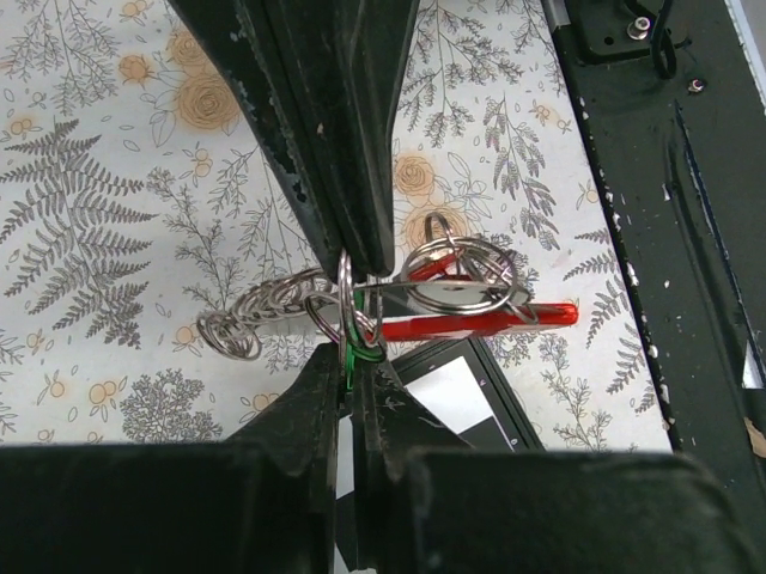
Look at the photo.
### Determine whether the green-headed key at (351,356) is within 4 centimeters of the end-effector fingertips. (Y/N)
Y

